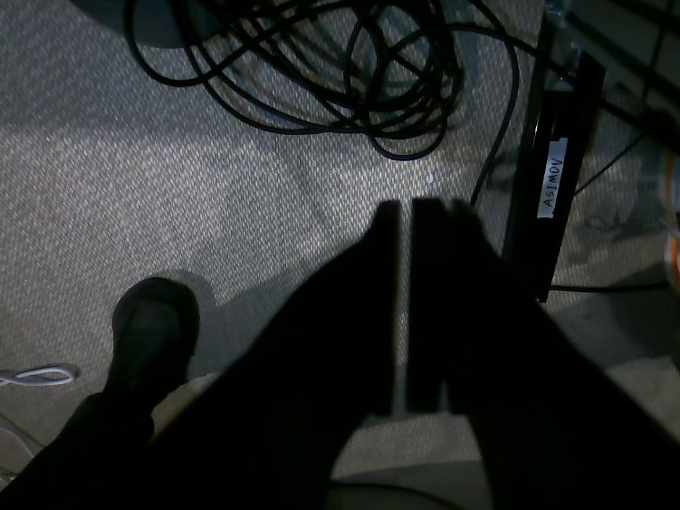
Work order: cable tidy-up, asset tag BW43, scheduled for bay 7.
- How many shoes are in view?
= One
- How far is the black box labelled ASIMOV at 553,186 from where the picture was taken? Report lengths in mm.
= 594
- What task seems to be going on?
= Unclear; nothing is being gripped
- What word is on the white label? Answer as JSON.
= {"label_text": "ASIMOV"}
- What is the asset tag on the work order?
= BW43
